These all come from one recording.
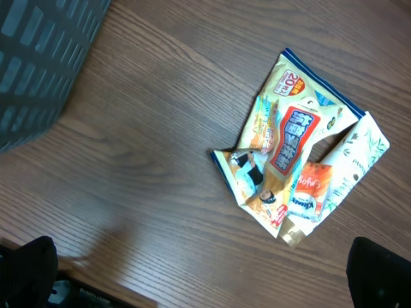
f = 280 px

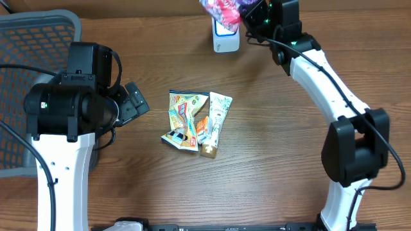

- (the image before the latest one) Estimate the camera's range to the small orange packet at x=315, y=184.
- 364 mm
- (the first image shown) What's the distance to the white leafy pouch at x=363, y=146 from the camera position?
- 387 mm
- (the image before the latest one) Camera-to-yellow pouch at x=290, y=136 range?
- 349 mm
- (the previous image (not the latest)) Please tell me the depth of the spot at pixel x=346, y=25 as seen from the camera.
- 393 mm
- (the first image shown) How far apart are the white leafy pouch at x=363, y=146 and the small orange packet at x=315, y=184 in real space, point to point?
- 94 mm
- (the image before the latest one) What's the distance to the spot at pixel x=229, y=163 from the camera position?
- 358 mm
